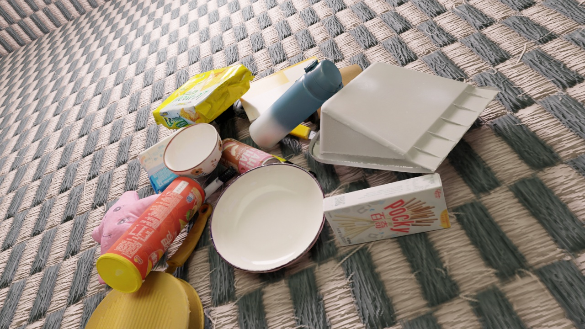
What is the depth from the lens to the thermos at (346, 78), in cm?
83.1
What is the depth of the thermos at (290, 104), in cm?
76.5
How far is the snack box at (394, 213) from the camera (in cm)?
57.2
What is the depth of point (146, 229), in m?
0.644
